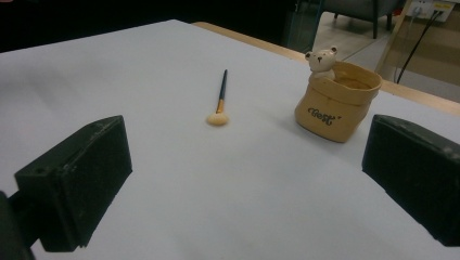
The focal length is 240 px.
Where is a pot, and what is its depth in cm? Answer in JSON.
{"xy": [337, 100], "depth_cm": 26.1}
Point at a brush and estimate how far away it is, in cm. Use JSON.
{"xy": [220, 100], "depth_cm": 34.9}
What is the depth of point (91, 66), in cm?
44.2
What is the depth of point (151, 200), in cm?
22.2
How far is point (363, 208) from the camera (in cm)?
22.0
